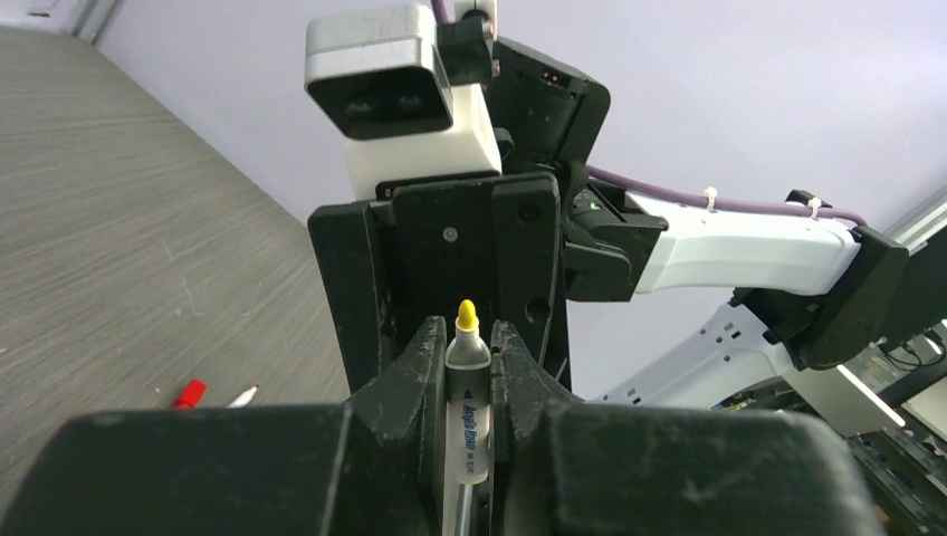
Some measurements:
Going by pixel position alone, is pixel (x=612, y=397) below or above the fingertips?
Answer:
Below
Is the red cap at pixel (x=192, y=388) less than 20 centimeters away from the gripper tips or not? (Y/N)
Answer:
N
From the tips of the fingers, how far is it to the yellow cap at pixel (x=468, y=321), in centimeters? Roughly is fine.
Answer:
Approximately 3 centimeters
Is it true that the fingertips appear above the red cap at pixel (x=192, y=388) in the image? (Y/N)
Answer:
Y
